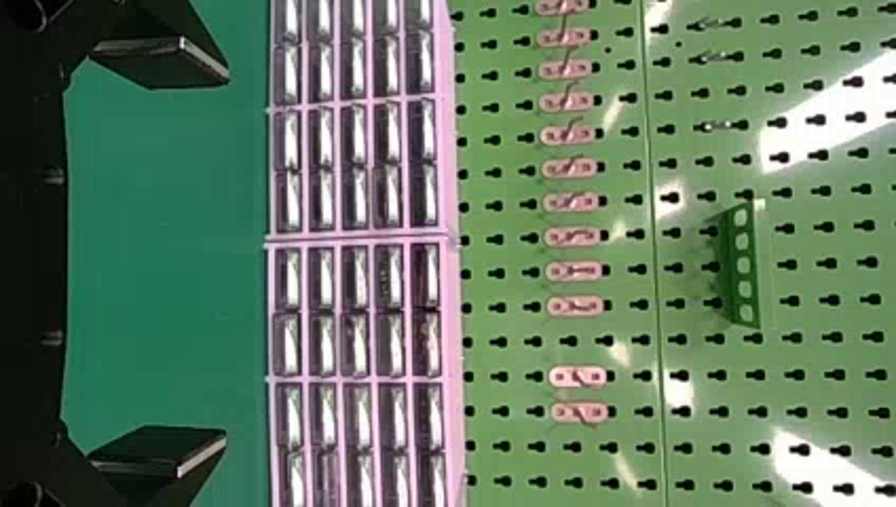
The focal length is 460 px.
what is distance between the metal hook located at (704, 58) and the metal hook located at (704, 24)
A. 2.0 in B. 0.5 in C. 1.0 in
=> A
